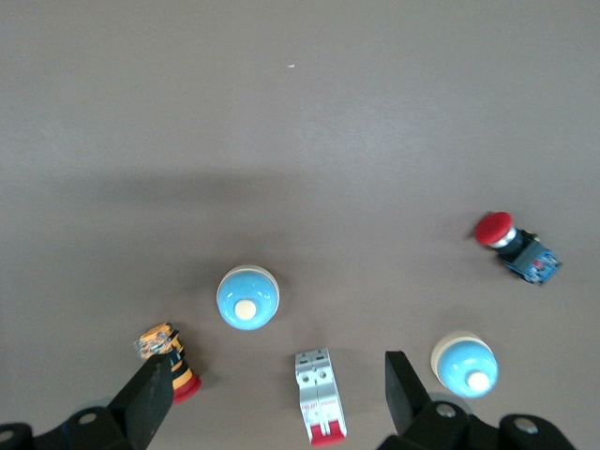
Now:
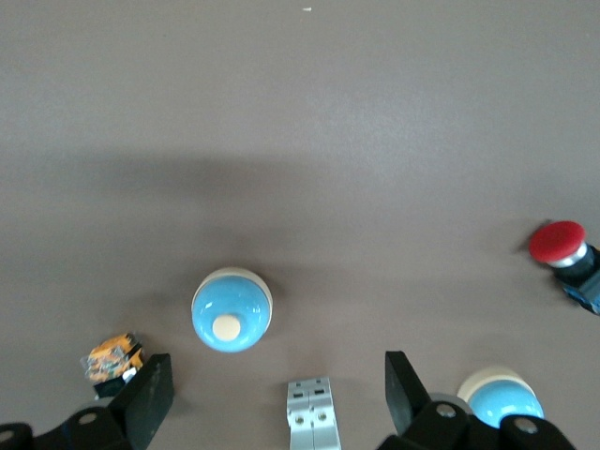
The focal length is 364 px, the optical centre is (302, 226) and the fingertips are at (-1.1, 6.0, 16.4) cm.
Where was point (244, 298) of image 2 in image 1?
[257, 287]
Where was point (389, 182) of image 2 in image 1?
[363, 190]
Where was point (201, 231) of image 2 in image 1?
[219, 237]
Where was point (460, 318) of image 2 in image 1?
[428, 294]
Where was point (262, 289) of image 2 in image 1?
[271, 280]
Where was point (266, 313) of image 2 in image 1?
[275, 299]
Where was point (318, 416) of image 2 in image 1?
[320, 375]
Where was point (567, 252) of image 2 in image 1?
[500, 235]
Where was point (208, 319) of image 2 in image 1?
[230, 305]
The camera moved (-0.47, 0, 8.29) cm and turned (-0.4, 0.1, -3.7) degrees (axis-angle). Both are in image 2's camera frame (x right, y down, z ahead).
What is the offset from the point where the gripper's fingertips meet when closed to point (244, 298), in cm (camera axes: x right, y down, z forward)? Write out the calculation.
In image 1: (257, 287)
Lens distortion: small
Without the rotation = (257, 287) rotated by (0.4, -0.1, 3.7) degrees = (253, 281)
Shift in y = 281 - 298 = -17 px
Pixels from centre = 281 - 226 = 55 px
Depth = (focal length × move down - pixels from centre × move ahead) / shift = (364 × 0 - 55 × 8.29) / (-17) = (0 - 455.95) / (-17) = -455.95 / (-17) = 26.8 cm
Right of the camera = (x - centre x) × depth / focal length = (244 - 302) × 26.8 / 364 = -4.3 cm
Down from the camera = (y - centre y) × depth / focal length = (298 - 226) × 26.8 / 364 = 5.3 cm
From the fingertips = (right, down, depth) - fingertips = (-4.3, 5.3, 26.8) - (-1.1, 6.0, 16.4) = (-3.2, -0.7, 10.4) cm
Between the fingers? no
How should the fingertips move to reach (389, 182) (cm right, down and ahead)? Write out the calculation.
In image 1: (363, 190)
Lens distortion: small
Without the rotation = (363, 190) rotated by (0.4, -0.1, 3.7) degrees = (365, 191)
Shift in x = 365 - 389 = -24 px
Pixels from centre = 365 - 302 = 63 px
Depth = (focal length × move right - pixels from centre × move ahead) / shift = (364 × (-0.47) - 63 × 8.29) / (-24) = (-171.08 - 522.27) / (-24) = -693.35 / (-24) = 28.9 cm
Right of the camera = (x - centre x) × depth / focal length = (389 - 302) × 28.9 / 364 = 6.9 cm
Down from the camera = (y - centre y) × depth / focal length = (182 - 226) × 28.9 / 364 = -3.5 cm
From the fingertips = (right, down, depth) - fingertips = (6.9, -3.5, 28.9) - (-1.1, 6.0, 16.4) = (8.0, -9.5, 12.5) cm
Between the fingers? no
